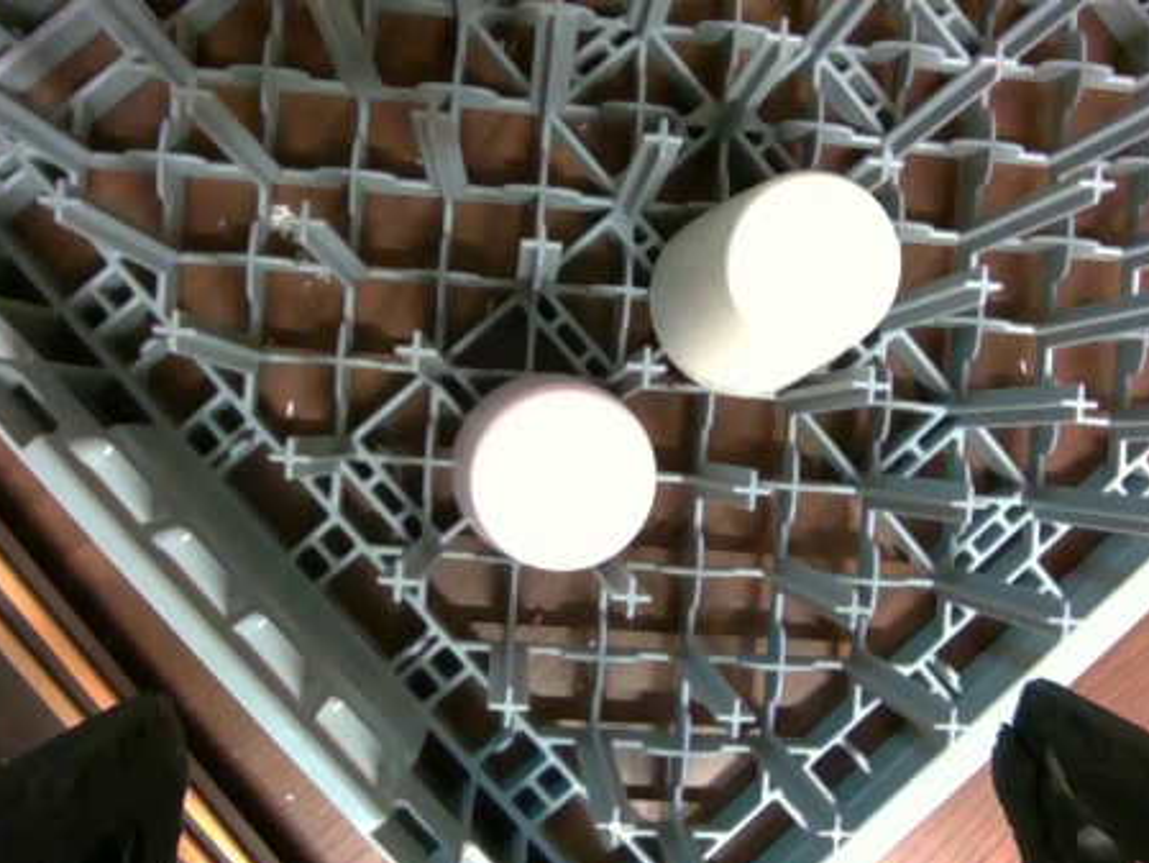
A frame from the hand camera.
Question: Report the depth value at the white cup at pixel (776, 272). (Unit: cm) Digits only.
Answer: 25.8

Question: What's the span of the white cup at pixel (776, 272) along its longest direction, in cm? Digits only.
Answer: 8.9

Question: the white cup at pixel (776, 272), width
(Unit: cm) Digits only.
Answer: 6.1

